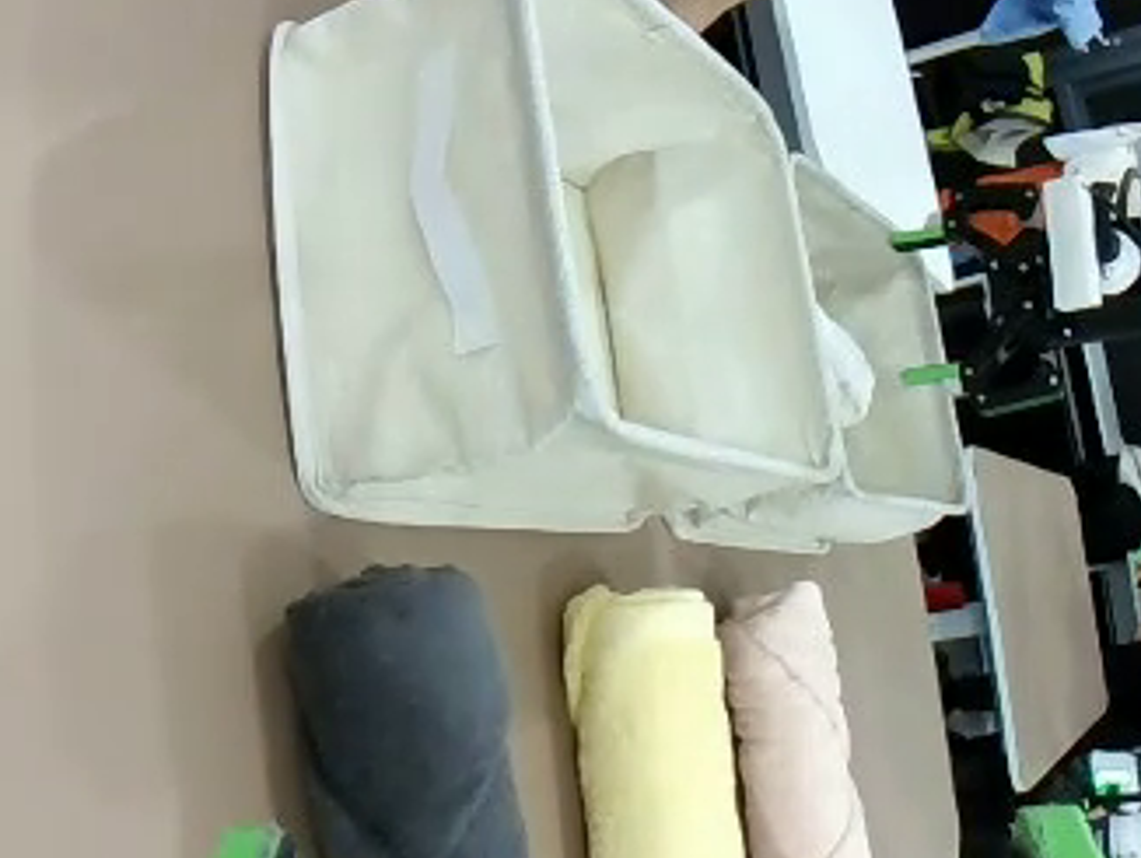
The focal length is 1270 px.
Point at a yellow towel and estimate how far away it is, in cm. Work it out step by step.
Pixel: (645, 677)
Edge pixels: (584, 813), (738, 799)
Apparent span = √((738 − 584)² + (813 − 799)²) = 155 px
Physical span ≈ 7.6 cm
Depth = focal length × physical span / apparent span = 1270 × 7.6 / 155 = 62.3 cm
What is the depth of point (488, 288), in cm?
46.1
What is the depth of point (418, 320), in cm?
47.8
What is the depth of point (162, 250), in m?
0.438
